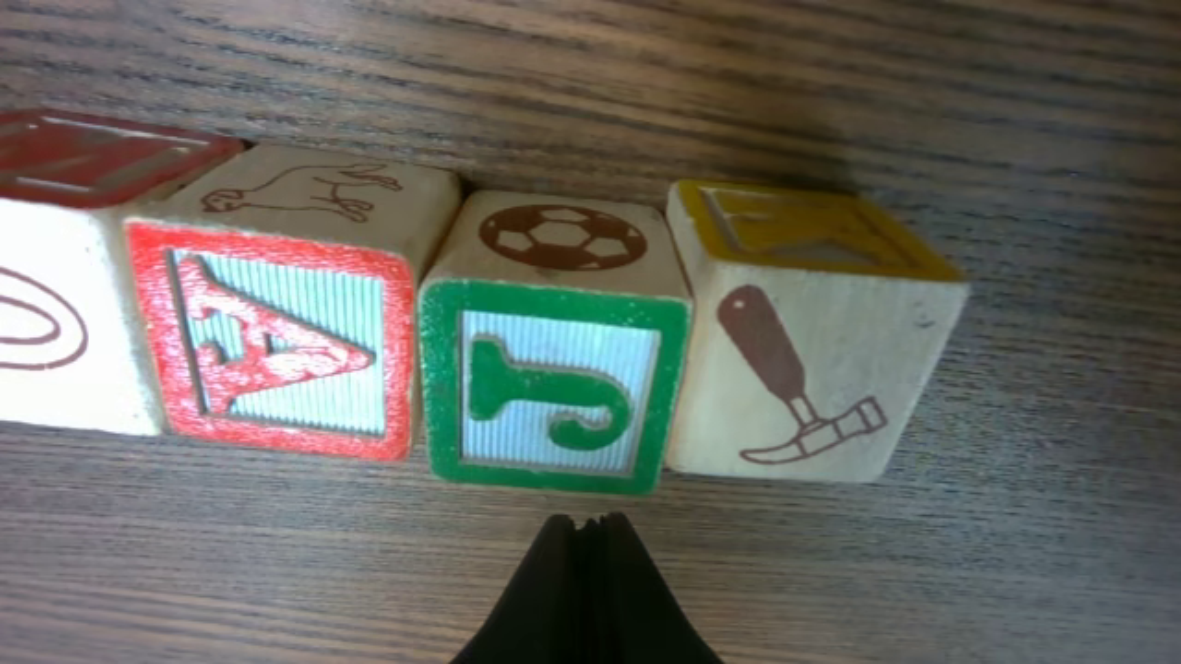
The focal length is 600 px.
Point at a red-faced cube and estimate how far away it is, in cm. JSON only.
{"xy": [281, 255], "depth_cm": 6.1}
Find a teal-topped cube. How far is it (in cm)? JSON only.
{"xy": [556, 310], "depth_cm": 6.4}
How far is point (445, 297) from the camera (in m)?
0.063
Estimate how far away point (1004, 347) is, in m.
0.104
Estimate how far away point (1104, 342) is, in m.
0.103
